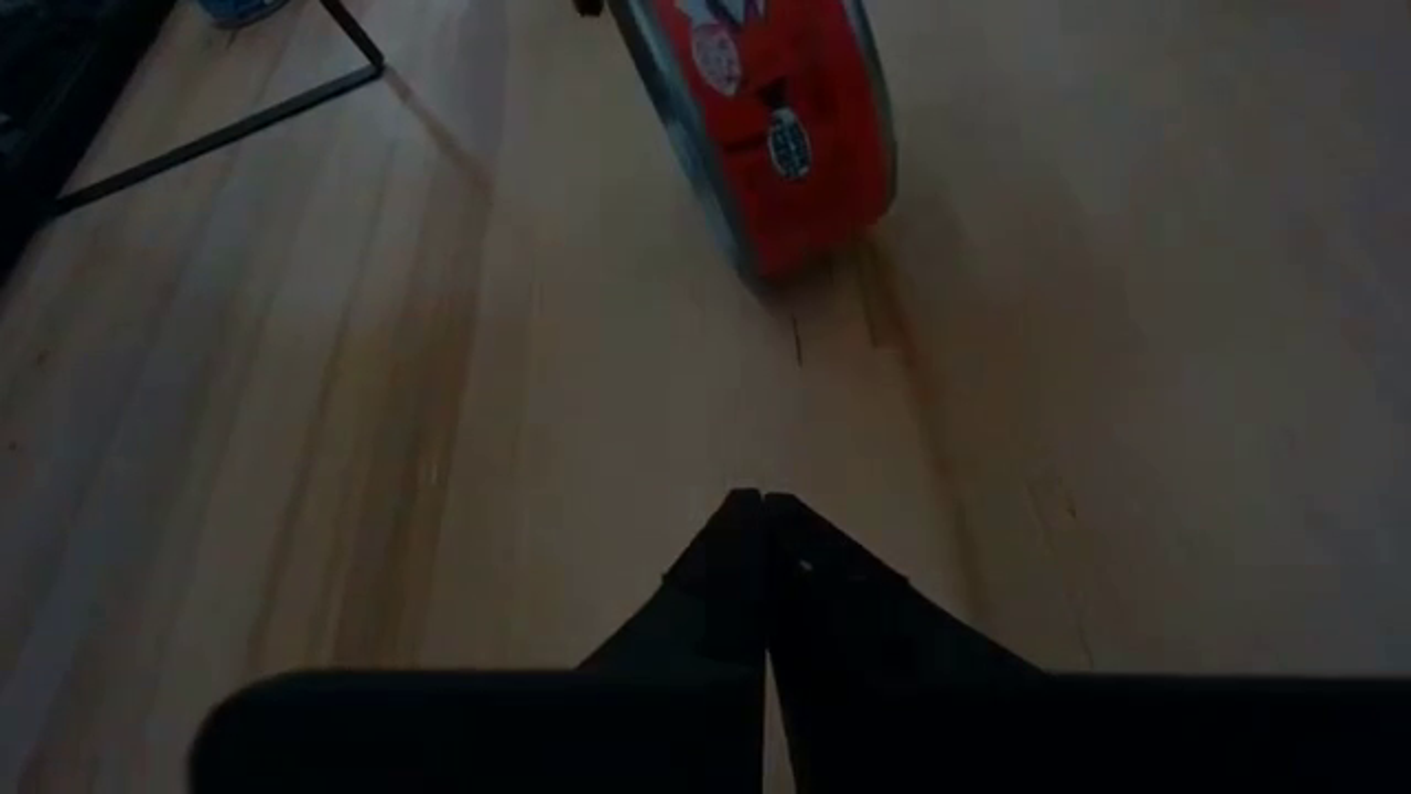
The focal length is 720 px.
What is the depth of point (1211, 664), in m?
0.11
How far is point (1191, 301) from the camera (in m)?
0.14
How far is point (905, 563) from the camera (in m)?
0.13
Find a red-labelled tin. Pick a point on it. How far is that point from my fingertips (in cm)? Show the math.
Where the fingertips would meet: pixel (776, 528), depth ≈ 11.0 cm
Red-labelled tin: pixel (761, 69), depth ≈ 11.3 cm
Ahead = object depth − fingertip depth = 11.3 − 11.0 = 0.3 cm
Right of the fingertips ≈ -0.2 cm
Down from the fingertips ≈ -7.2 cm
Distance = √(ahead² + right² + down²) = √(0.3² + (-0.2)² + (-7.2)²) = 7.2 cm
